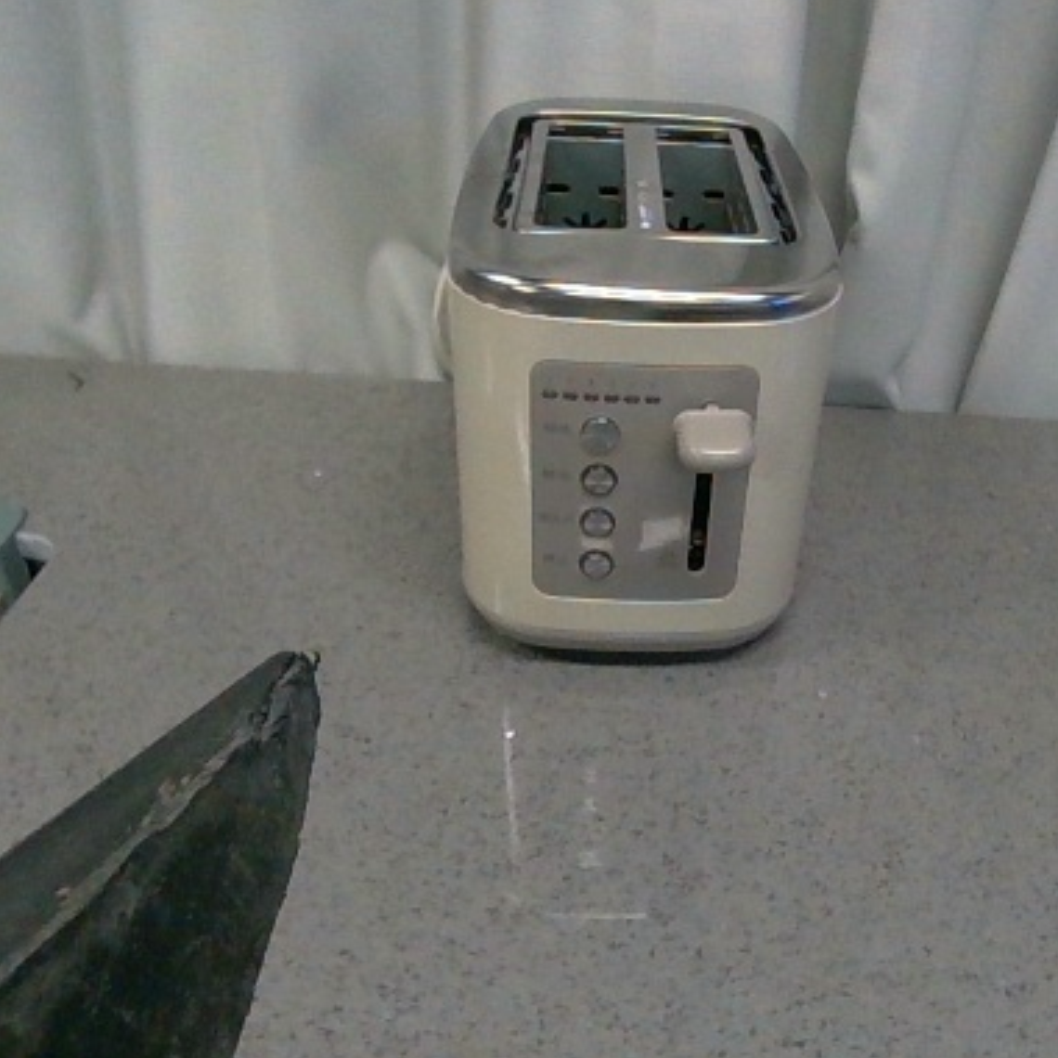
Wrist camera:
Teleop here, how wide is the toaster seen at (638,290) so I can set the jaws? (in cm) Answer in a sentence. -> The toaster seen at (638,290) is approximately 14.1 cm in width.
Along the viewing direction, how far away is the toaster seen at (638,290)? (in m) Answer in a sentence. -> The range from the camera to the toaster seen at (638,290) is 0.392 m.
